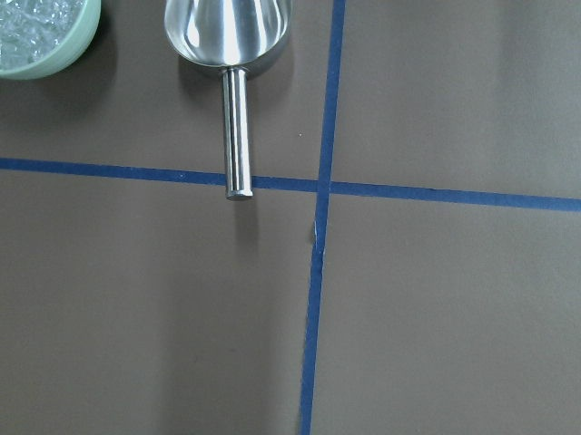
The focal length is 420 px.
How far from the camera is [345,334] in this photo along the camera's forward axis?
336mm

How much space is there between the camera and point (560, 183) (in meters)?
0.331

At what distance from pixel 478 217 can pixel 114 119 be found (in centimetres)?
31.1

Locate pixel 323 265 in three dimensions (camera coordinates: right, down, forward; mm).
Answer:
(26, 40, 339)

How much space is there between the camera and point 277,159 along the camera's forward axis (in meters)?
0.345

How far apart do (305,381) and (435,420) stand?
0.106m

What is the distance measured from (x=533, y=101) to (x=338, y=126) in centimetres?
15.7

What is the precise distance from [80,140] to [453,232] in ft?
1.046

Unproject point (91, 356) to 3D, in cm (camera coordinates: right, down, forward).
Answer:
(-16.6, 11.7, 34.7)

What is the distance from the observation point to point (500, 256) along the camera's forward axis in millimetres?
331

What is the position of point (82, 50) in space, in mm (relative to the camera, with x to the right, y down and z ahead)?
(-164, -130, 328)

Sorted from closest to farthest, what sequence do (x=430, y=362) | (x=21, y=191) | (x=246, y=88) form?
1. (x=246, y=88)
2. (x=430, y=362)
3. (x=21, y=191)

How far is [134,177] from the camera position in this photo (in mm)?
352

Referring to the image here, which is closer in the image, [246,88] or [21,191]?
[246,88]

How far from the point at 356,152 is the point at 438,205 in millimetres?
78

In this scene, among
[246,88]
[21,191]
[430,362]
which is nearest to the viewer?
[246,88]

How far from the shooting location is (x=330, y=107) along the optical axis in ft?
1.130

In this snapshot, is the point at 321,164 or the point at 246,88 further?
the point at 321,164

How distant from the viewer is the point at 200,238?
34.6 cm

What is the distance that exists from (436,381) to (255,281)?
163 millimetres

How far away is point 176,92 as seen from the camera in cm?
35.3

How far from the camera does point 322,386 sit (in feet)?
1.099
